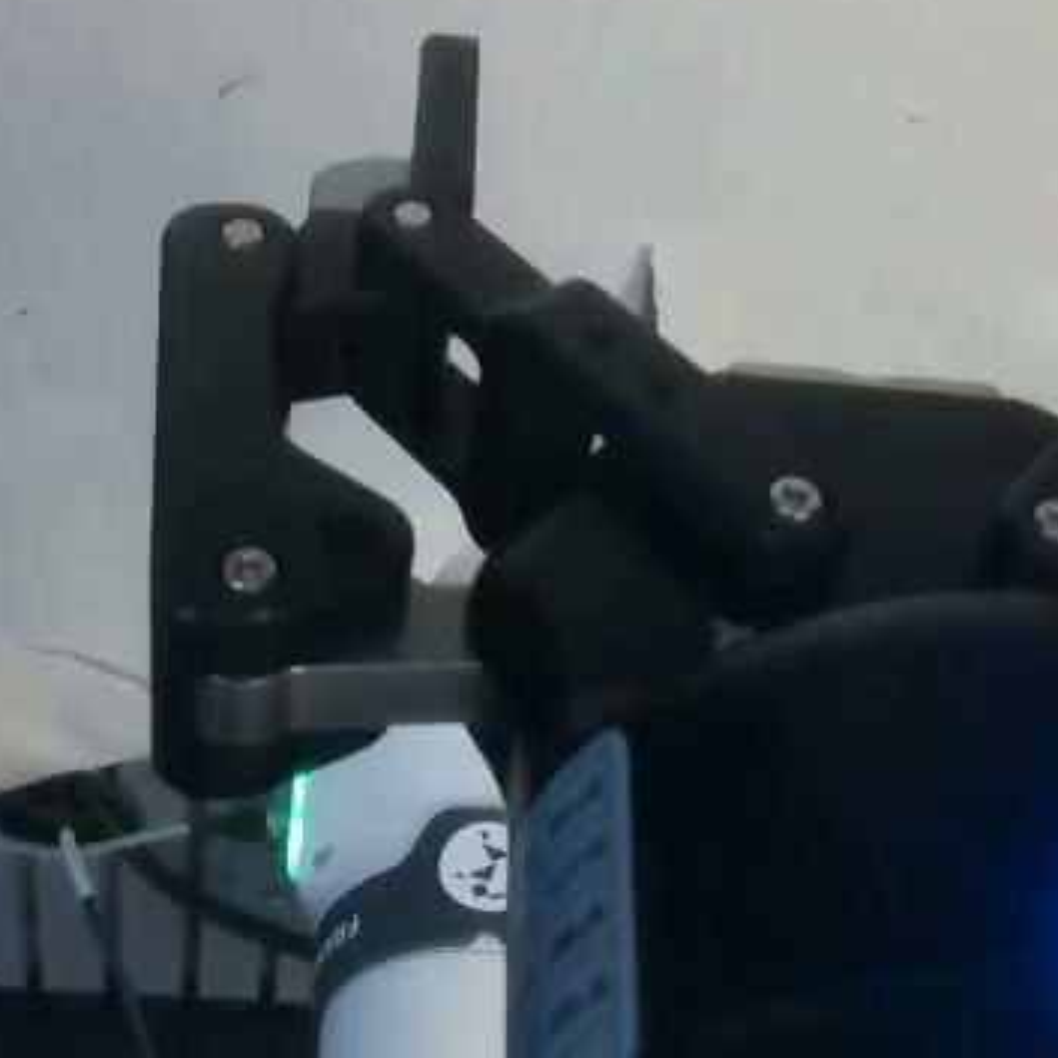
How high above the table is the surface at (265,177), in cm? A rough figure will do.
0

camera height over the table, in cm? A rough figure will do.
52

